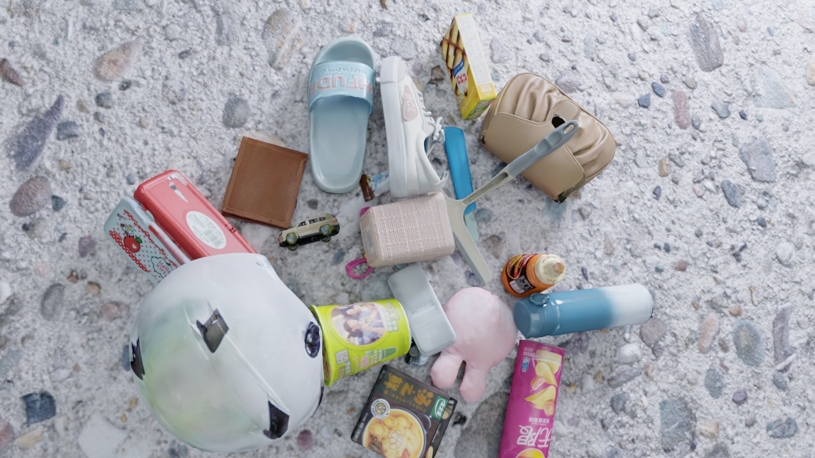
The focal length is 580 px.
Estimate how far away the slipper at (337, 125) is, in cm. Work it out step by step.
Edge pixels: (347, 37), (331, 193)
Physical size parallel to the image plane ≈ 23.4 cm
Apparent size = sqrt((347 - 331)^2 + (193 - 37)^2) = 157 px
Distance = focal length * physical size / apparent size = 580 * 23.4 / 157 = 86.4 cm
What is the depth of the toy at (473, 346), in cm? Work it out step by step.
Edge pixels: (488, 291), (440, 388)
Physical size parallel to the image plane ≈ 16.0 cm
Apparent size = sqrt((488 - 440)^2 + (388 - 291)^2) = 108 px
Distance = focal length * physical size / apparent size = 580 * 16.0 / 108 = 85.9 cm
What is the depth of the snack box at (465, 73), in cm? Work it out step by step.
Edge pixels: (454, 16), (483, 112)
Physical size parallel to the image plane ≈ 15.7 cm
Apparent size = sqrt((483 - 454)^2 + (112 - 16)^2) = 100 px
Distance = focal length * physical size / apparent size = 580 * 15.7 / 100 = 91.1 cm
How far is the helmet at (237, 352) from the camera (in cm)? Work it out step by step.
Edge pixels: (225, 253), (225, 452)
Physical size parallel to the image plane ≈ 23.8 cm
Apparent size = 452 - 253 = 199 px
Distance = focal length * physical size / apparent size = 580 * 23.8 / 199 = 69.4 cm
